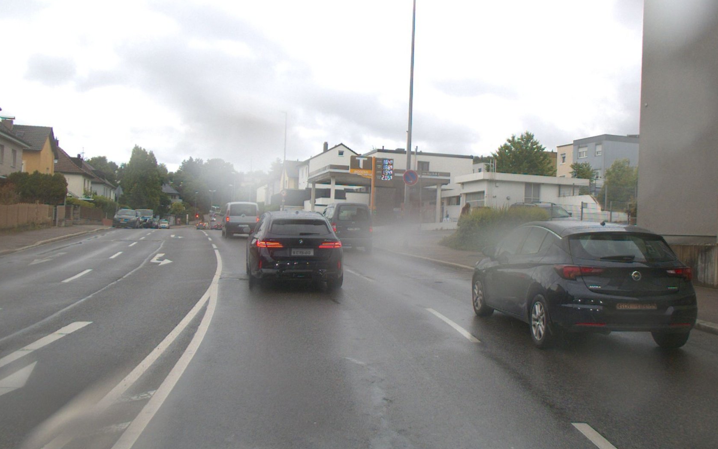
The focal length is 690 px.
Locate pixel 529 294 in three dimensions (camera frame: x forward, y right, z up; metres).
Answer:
(7.40, 1.82, -0.71)

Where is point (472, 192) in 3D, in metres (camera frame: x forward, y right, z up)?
(53.82, 8.82, 2.39)

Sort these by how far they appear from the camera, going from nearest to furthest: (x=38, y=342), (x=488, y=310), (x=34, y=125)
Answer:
(x=38, y=342) < (x=488, y=310) < (x=34, y=125)

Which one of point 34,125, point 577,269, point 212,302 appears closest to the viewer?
point 577,269

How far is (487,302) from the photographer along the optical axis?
34.2 ft

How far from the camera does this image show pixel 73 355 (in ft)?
23.9

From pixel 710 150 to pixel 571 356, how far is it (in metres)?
10.1

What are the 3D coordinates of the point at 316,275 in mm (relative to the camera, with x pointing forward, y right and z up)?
(12852, -783, -902)

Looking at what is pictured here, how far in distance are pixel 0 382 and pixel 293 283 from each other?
6991mm

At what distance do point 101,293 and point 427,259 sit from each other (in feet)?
39.4

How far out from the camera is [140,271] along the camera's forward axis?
16282 millimetres

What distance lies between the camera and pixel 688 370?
7.10 metres

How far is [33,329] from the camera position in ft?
28.8

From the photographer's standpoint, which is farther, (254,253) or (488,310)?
(254,253)

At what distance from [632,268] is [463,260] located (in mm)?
13965

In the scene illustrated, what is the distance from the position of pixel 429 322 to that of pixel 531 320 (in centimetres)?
158

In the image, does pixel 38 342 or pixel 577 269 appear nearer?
pixel 577 269

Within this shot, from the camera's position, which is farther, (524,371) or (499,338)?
(499,338)

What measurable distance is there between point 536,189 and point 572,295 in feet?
151

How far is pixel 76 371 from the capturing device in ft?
21.2

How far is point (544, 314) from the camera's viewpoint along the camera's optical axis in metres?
7.49

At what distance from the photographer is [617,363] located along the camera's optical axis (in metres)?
7.10

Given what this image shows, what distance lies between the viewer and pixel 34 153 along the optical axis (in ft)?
225
